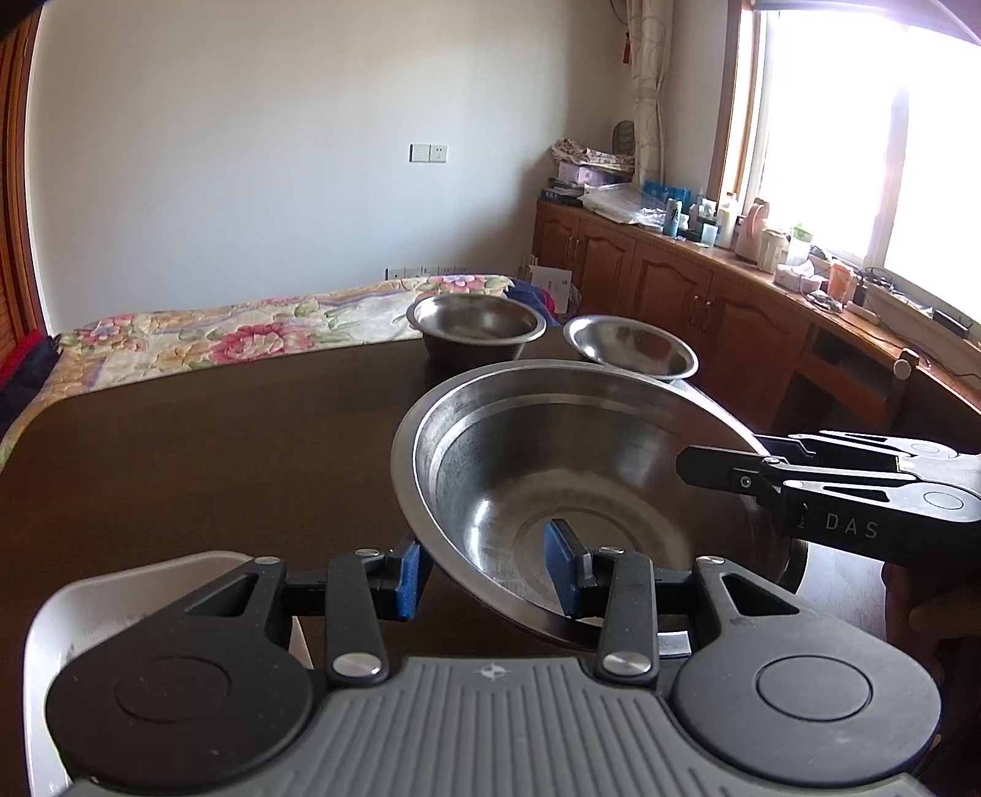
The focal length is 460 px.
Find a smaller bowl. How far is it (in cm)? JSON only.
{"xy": [468, 319], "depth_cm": 45.8}
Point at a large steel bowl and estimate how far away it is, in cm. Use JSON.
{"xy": [509, 446], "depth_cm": 21.4}
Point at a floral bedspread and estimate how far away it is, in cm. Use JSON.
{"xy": [121, 350], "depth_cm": 85.1}
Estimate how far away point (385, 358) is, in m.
0.417
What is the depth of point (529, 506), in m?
0.208
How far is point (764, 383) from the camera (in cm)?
117.7
